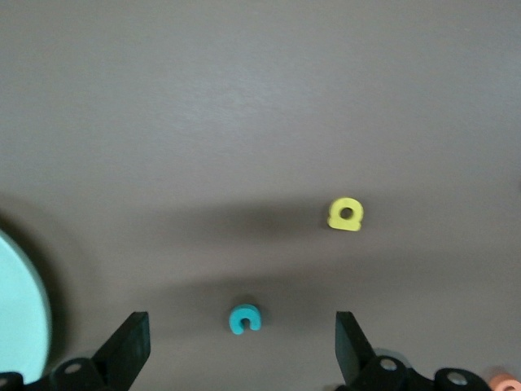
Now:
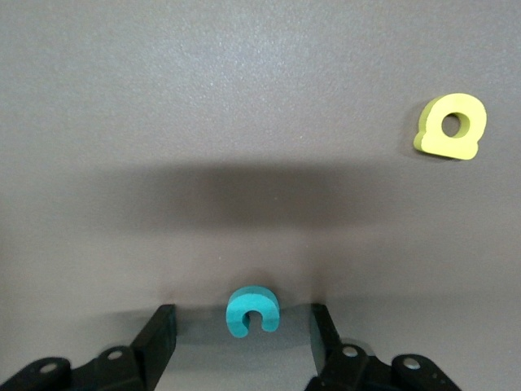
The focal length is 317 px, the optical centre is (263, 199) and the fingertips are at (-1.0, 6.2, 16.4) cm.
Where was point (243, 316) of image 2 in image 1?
[239, 321]
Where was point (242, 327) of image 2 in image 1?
[239, 328]
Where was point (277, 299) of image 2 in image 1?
[259, 312]
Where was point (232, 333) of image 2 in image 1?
[233, 331]
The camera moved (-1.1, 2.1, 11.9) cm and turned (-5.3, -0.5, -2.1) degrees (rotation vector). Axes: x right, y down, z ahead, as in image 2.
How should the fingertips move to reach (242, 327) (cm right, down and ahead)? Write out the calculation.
In image 1: (239, 328)
Lens distortion: small
Without the rotation = (239, 328) rotated by (5.3, 0.5, 2.1) degrees = (238, 294)
Shift in y = 294 − 327 = -33 px
Pixels from centre = 294 − 199 = 95 px
Depth = (focal length × move down − pixels from centre × move ahead) ÷ shift = (317 × 2.1 − 95 × 11.9) ÷ (-33) = (665.7 − 1130.5) ÷ (-33) = -464.8 ÷ (-33) = 14.1 cm
Right of the camera = (x − centre x) × depth ÷ focal length = (242 − 263) × 14.1 ÷ 317 = -0.9 cm
Down from the camera = (y − centre y) × depth ÷ focal length = (327 − 199) × 14.1 ÷ 317 = 5.7 cm
From the fingertips = (right, down, depth) − fingertips = (-0.9, 5.7, 14.1) − (-1.0, 6.2, 16.4) = (0.1, -0.5, -2.3) cm
Is that point where the fingertips would close? yes
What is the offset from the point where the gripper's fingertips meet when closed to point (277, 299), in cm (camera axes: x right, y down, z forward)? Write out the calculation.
In image 1: (259, 312)
Lens distortion: small
Without the rotation = (259, 312) rotated by (5.3, 0.5, 2.1) degrees = (258, 280)
Shift in x = 258 − 277 = -19 px
Pixels from centre = 258 − 263 = -5 px
Depth = (focal length × move right − pixels from centre × move ahead) ÷ shift = (317 × (-1.1) − (-5) × 11.9) ÷ (-19) = (-348.7 − (-59.5)) ÷ (-19) = -289.2 ÷ (-19) = 15.2 cm
Right of the camera = (x − centre x) × depth ÷ focal length = (277 − 263) × 15.2 ÷ 317 = 0.7 cm
Down from the camera = (y − centre y) × depth ÷ focal length = (299 − 199) × 15.2 ÷ 317 = 4.8 cm
From the fingertips = (right, down, depth) − fingertips = (0.7, 4.8, 15.2) − (-1.0, 6.2, 16.4) = (1.7, -1.4, -1.2) cm
Is that point where the fingertips would close? maybe
